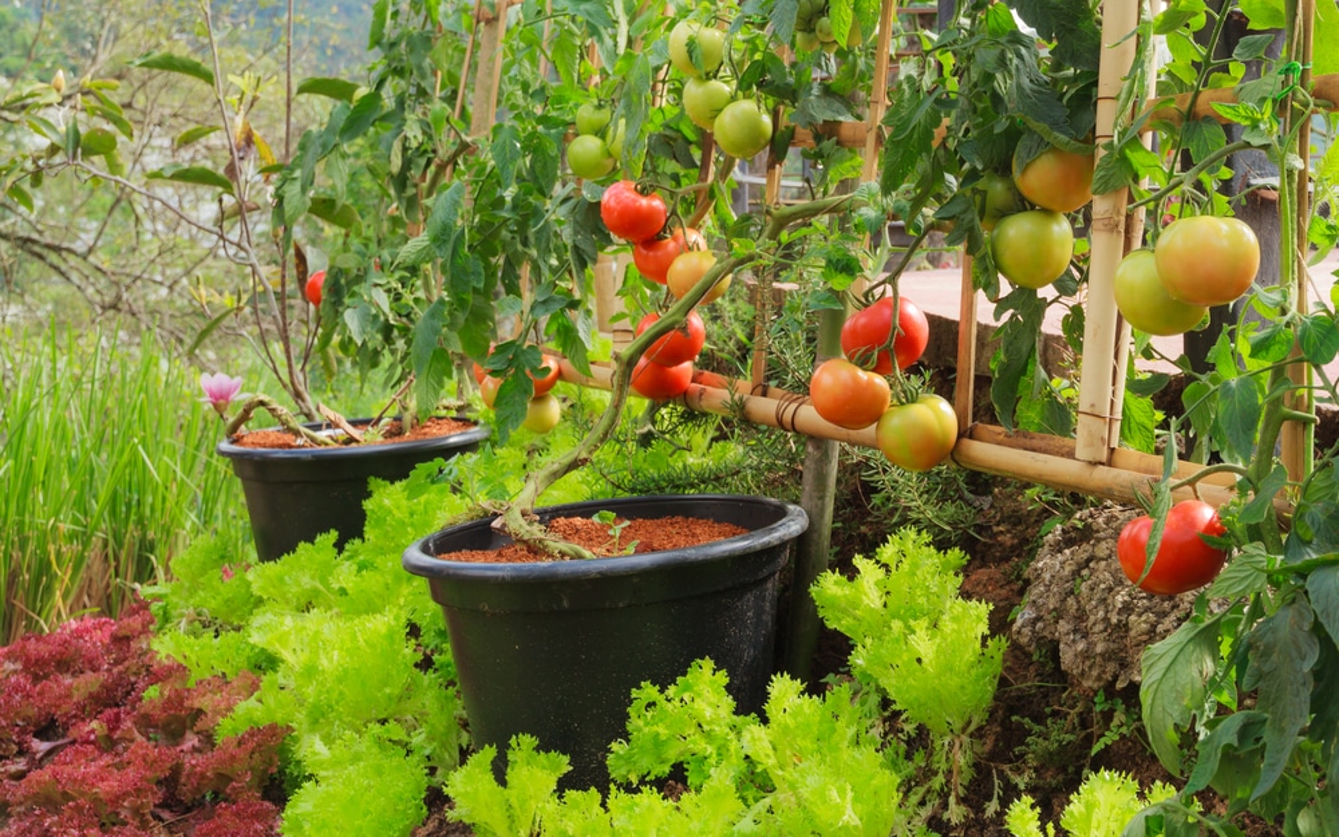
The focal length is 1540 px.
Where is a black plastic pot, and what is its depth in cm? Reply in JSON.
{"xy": [608, 623], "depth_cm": 125.2}
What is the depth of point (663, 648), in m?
1.27
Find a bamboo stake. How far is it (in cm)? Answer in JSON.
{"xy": [967, 451], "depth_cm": 123.5}
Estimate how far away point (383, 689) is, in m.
1.42
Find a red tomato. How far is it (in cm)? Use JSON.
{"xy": [1173, 549], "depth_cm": 93.6}
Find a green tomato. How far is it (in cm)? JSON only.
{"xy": [1150, 297], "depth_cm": 93.9}
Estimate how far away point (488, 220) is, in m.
1.56
